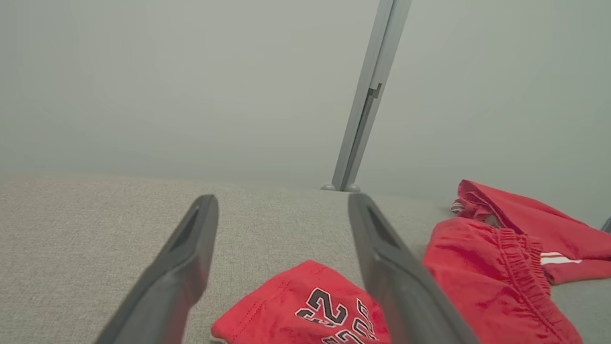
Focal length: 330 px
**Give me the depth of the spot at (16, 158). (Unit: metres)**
about 0.64 metres

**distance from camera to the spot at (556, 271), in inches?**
about 15 inches

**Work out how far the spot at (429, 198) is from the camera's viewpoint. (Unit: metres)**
about 0.93 metres

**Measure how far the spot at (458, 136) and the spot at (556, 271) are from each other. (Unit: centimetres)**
about 53 centimetres

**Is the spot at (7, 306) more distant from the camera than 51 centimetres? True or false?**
false

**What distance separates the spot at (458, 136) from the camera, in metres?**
about 0.86 metres

